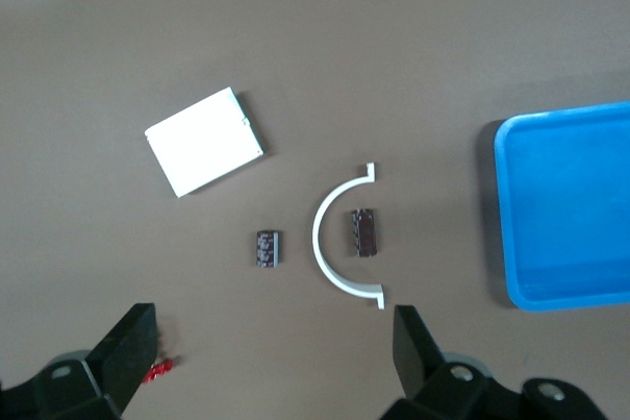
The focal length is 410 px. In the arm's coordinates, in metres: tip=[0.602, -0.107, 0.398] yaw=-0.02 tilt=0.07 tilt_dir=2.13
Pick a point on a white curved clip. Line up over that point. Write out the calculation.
White curved clip: pixel (362, 290)
Going straight down, the gripper lands at: (304, 210)
Gap right in the image: about 0.078 m
Gap up in the image: about -0.109 m
Image right, in the arm's axes = (cos(yaw), sin(yaw)) = (cos(-0.02), sin(-0.02)) = (1.000, -0.020)
Image up, in the arm's axes = (-sin(yaw), cos(yaw)) = (0.020, 1.000)
Move = gap right * image right + gap up * image up = 0.078 * (1.000, -0.020) + (-0.109) * (0.020, 1.000) = (0.076, -0.111) m
Goal = tip + move = (0.602, -0.107) + (0.076, -0.111) = (0.678, -0.218) m
Distance to move = sqrt(0.076^2 + (-0.111)^2) = 0.135 m
Lined up before the move (within 0.02 m)? 0.135 >= 0.02, so no
